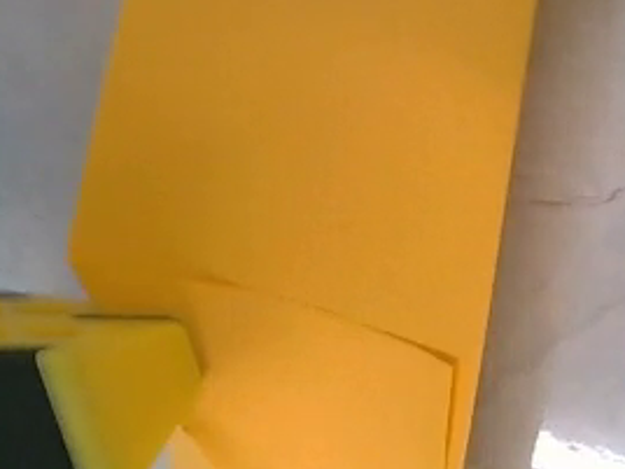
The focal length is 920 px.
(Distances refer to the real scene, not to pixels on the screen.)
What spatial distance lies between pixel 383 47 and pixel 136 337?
0.237ft

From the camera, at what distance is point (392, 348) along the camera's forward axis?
0.587 feet

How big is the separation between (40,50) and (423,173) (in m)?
0.117

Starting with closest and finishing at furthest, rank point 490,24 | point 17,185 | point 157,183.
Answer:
point 490,24, point 157,183, point 17,185

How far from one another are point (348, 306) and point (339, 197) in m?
0.022

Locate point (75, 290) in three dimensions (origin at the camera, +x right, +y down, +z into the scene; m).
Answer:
(-0.063, 0.015, 0.250)

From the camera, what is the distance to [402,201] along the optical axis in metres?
0.176

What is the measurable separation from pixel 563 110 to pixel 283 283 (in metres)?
0.066

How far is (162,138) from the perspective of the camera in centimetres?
19.9

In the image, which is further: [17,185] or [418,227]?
[17,185]

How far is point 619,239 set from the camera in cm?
15.8

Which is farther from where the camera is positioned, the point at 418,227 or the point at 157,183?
the point at 157,183

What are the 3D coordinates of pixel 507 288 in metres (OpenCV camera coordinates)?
(0.037, 0.010, 0.173)

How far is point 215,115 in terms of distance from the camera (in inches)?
7.59

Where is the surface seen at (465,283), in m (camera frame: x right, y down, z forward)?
(0.029, 0.009, 0.172)

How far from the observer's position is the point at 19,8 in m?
0.241

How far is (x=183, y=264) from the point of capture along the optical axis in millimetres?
198

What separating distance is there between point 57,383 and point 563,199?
94mm

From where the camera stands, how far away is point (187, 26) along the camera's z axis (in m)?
0.195

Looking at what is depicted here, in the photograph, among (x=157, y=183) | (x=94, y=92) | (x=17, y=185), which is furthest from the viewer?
(x=17, y=185)

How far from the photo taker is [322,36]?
7.10 inches

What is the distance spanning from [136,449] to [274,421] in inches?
1.24

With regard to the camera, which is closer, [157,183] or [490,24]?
[490,24]
